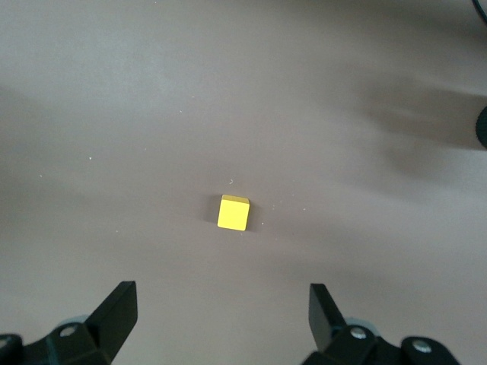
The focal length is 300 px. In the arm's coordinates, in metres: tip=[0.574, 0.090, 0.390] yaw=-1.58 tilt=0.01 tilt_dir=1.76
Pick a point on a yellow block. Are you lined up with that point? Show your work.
Yellow block: pixel (233, 207)
Spot straight below the gripper: (240, 190)
Offset right in the image: about -0.011 m
Offset up in the image: about -0.021 m
Image right, in the arm's axes = (cos(yaw), sin(yaw)) = (cos(-1.58), sin(-1.58)) = (-0.009, -1.000)
Image up, in the arm's axes = (-sin(yaw), cos(yaw)) = (1.000, -0.009)
Move = offset right * image right + offset up * image up = -0.011 * (-0.009, -1.000) + (-0.021) * (1.000, -0.009) = (-0.021, 0.011) m
New position = tip + move = (0.574, 0.090) + (-0.021, 0.011) = (0.553, 0.101) m
Length of the move = sqrt((-0.021)^2 + 0.011^2) = 0.024 m
Lined up (within 0.02 m)? 0.024 >= 0.02, so no
